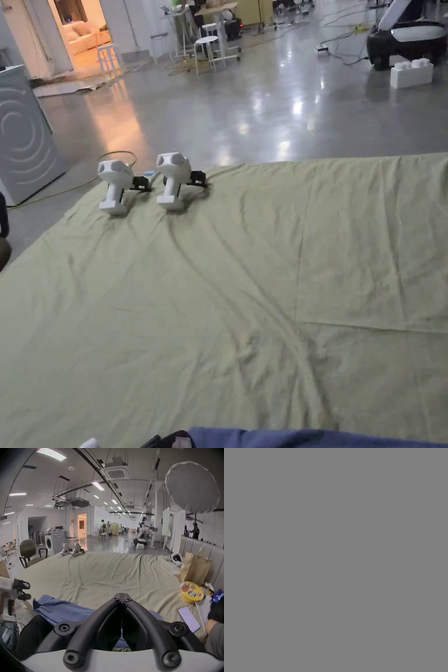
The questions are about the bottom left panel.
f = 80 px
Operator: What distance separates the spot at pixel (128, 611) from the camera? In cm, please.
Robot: 7.3 cm.
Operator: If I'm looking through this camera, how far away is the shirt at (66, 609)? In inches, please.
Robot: 12.9 in.
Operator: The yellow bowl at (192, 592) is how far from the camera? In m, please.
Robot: 0.309 m.
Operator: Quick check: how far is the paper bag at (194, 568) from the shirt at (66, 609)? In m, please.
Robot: 0.822 m.
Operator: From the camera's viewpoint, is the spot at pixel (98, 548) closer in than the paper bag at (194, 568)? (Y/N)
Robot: N.
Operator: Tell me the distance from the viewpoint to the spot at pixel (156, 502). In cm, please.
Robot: 433.6 cm.
